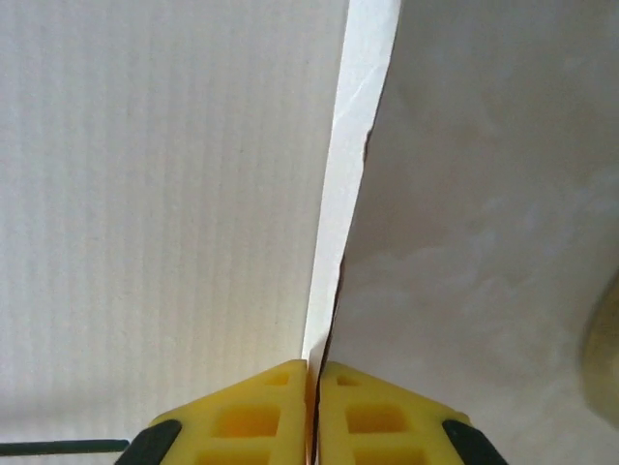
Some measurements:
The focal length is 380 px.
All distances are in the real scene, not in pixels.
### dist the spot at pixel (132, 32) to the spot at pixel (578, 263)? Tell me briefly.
Around 0.165 m.

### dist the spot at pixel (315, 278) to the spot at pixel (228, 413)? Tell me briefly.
Around 0.052 m.

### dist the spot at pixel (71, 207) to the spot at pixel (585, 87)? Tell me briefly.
Around 0.158 m.

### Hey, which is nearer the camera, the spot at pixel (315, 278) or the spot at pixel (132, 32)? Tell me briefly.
The spot at pixel (132, 32) is nearer the lens.

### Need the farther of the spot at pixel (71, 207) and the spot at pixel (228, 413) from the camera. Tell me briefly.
It's the spot at pixel (71, 207).

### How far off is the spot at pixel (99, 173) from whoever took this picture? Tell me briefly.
Maybe 0.092 m.

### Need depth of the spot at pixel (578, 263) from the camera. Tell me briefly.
It's roughly 0.144 m from the lens.

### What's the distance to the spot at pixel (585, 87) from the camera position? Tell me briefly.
Roughly 0.124 m.

